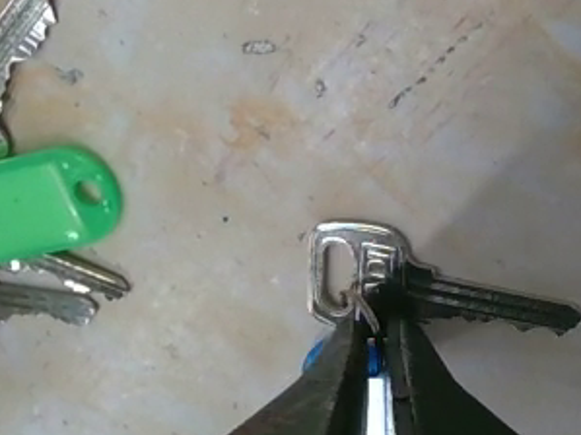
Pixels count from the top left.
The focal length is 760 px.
What's the range from the camera to the point at column 562, row 88? Tell me briefly.
=> The point at column 562, row 88 appears at a camera distance of 11.8 cm.
What's the range from the camera to the point at column 43, row 286? Tell me briefly.
=> The point at column 43, row 286 appears at a camera distance of 18.7 cm.
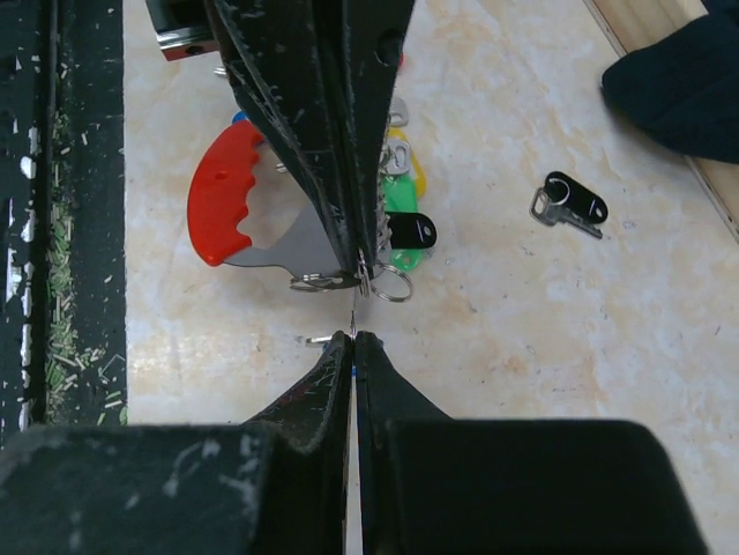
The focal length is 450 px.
What's the range from the camera to the point at column 206, row 391? Tell me briefly.
=> The point at column 206, row 391 appears at a camera distance of 22.6 cm.
What's the range from the camera to the point at column 607, row 338? Tell me briefly.
=> The point at column 607, row 338 appears at a camera distance of 27.9 cm.
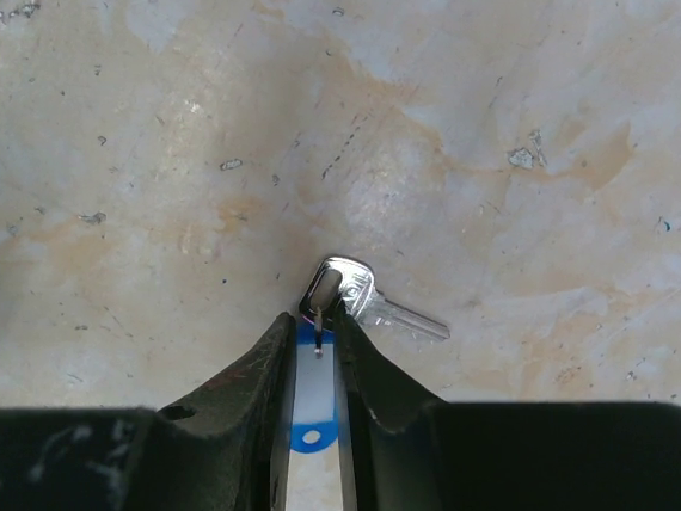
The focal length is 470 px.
What's the range from the camera to the point at column 489, row 327? Tell me briefly.
=> The point at column 489, row 327 appears at a camera distance of 16.4 cm.
What's the range from the camera to the point at column 172, row 67? Tell me briefly.
=> The point at column 172, row 67 appears at a camera distance of 12.0 cm.
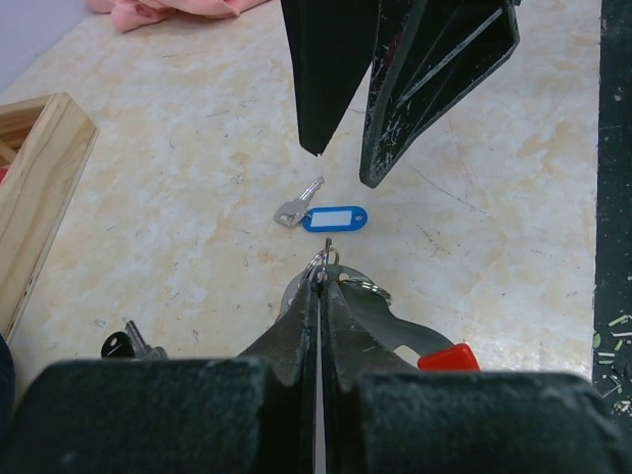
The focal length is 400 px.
What's the range from the camera to the point at column 562, row 369? Tell me briefly.
=> The point at column 562, row 369 appears at a camera distance of 20.7 cm.
What's the range from the camera to the point at column 320, row 161? Tell me briefly.
=> The point at column 320, row 161 appears at a camera distance of 33.3 cm.
